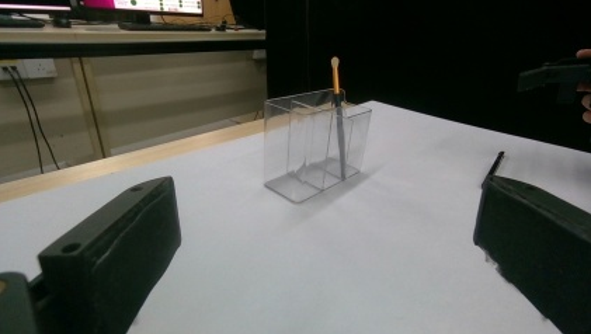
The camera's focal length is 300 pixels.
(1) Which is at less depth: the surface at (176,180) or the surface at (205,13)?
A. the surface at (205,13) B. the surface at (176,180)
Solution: B
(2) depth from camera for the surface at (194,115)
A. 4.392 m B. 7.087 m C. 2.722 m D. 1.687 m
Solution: D
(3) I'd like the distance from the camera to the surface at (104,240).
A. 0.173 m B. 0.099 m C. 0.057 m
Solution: C
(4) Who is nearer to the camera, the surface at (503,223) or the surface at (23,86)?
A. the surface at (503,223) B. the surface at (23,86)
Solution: A
